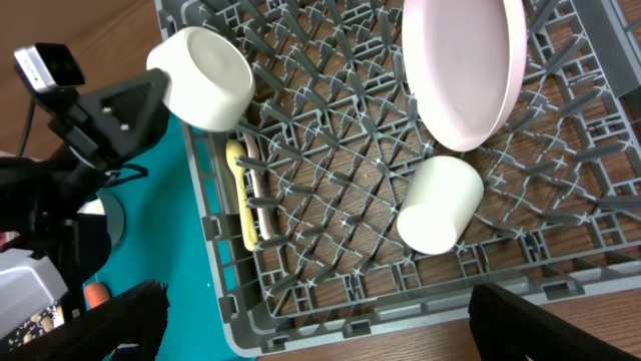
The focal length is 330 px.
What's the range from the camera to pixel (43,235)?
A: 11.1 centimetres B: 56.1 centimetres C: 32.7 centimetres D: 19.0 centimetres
C
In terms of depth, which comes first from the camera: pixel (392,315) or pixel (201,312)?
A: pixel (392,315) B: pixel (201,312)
A
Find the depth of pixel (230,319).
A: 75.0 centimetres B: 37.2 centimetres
B
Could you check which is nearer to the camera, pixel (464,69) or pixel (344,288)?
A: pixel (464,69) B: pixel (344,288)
A
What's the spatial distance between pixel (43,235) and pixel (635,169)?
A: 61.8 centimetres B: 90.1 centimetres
A
